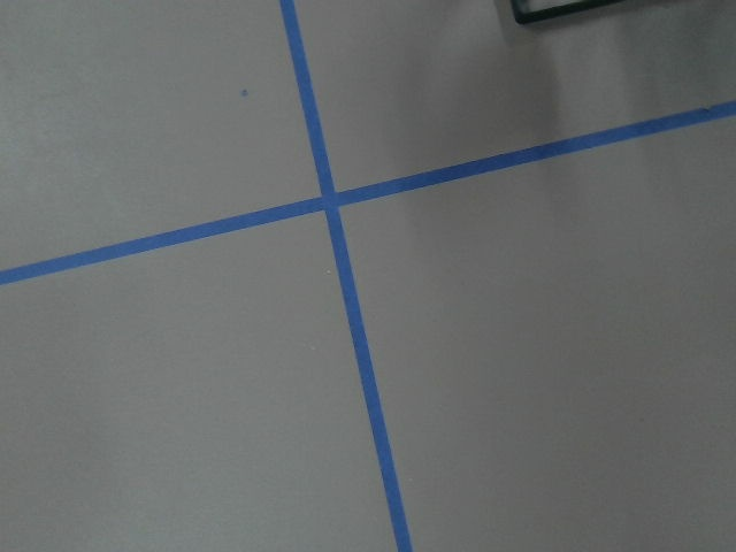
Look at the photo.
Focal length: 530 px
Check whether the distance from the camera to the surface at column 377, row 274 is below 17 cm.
no
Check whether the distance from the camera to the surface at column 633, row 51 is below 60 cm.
yes
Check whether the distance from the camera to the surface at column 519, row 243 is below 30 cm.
no
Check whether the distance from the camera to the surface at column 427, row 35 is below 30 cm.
no
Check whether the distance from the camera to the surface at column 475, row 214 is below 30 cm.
no
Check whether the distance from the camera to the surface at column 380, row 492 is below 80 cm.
yes
